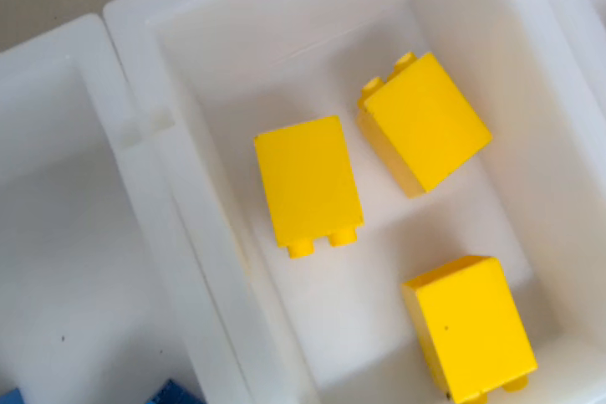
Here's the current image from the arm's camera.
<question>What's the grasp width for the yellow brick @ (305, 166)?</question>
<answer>3.1 cm.</answer>
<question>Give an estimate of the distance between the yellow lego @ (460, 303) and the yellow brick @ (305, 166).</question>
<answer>7.0 cm.</answer>
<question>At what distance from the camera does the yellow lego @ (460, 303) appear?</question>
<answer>19.6 cm.</answer>
